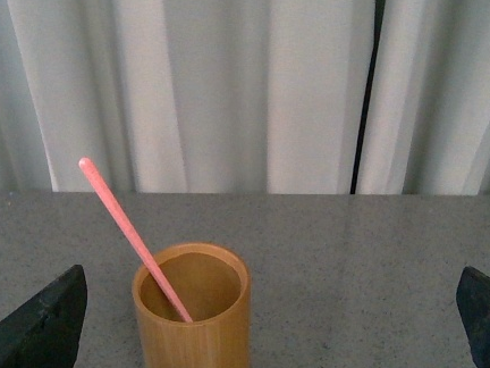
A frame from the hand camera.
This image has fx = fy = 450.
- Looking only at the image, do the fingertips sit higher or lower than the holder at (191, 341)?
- In the image, the fingertips appear higher than the holder at (191, 341).
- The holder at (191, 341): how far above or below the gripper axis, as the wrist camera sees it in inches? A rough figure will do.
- Estimate: 6 inches down.
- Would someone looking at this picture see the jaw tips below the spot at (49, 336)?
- No.
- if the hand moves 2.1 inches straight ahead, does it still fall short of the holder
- yes
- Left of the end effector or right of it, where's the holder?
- Going by the photo, left.
